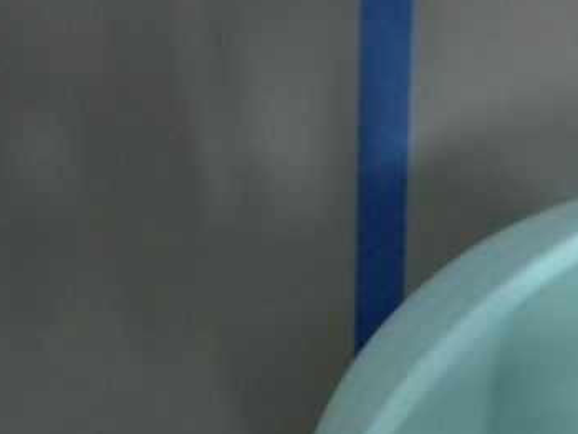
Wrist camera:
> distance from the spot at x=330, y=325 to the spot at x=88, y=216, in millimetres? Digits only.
51
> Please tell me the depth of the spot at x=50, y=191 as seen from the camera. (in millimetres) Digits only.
135
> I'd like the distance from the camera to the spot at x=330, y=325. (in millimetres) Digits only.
150
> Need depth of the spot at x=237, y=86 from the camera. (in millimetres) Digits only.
139
